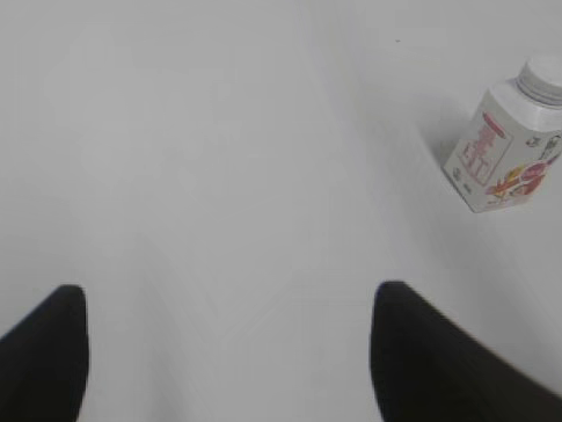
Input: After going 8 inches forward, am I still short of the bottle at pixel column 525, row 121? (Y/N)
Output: Y
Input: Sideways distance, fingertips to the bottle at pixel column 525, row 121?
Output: right 215 millimetres
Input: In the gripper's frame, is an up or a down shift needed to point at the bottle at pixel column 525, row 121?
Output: down
